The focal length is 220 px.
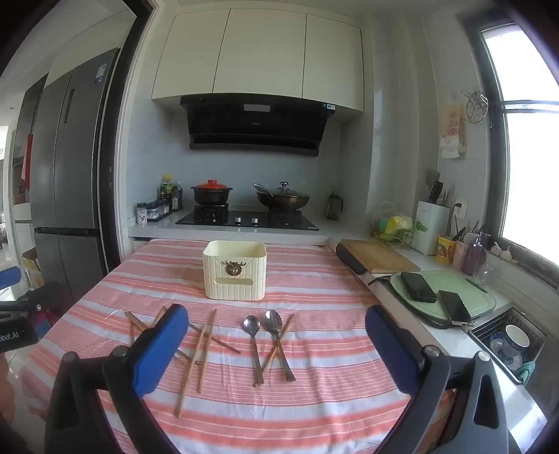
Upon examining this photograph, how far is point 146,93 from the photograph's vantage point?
83.1 centimetres

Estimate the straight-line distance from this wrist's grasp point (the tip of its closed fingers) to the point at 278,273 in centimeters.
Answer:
59.8

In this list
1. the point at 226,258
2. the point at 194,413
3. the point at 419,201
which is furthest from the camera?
the point at 419,201

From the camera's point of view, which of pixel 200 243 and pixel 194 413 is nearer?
pixel 194 413

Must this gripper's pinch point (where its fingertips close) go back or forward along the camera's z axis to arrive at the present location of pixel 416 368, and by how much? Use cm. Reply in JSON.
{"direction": "back", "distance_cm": 7.1}

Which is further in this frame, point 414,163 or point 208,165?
point 208,165

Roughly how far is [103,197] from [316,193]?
4.552ft

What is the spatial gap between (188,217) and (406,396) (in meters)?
1.281

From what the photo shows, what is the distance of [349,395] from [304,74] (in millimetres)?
1407

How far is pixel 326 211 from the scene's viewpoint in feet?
4.969

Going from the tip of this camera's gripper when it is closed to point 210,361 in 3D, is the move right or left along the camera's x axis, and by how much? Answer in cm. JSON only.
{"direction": "left", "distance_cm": 12.4}

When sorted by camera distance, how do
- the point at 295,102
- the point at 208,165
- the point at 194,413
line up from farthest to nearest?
the point at 208,165
the point at 295,102
the point at 194,413

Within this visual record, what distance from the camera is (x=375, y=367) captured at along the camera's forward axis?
338 mm

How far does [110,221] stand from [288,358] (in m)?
1.024

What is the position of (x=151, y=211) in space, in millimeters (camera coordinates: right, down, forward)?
(-693, -167, 1040)

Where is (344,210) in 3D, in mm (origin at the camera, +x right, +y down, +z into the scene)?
(462, -212, 1388)

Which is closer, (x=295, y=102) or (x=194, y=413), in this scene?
(x=194, y=413)

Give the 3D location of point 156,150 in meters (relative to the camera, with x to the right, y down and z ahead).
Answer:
(-0.782, -0.597, 1.158)

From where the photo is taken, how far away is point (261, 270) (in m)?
0.541

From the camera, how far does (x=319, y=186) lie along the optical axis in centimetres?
154.7

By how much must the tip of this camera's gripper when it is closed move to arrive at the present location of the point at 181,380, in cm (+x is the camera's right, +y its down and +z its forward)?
(-16.3, 20.1, 15.5)

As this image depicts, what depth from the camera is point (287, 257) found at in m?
0.876

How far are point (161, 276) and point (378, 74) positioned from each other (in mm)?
1500

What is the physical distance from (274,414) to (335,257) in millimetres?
742

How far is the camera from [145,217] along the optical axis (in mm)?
993

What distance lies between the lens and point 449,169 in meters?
0.794

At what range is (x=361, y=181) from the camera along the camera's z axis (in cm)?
115.4
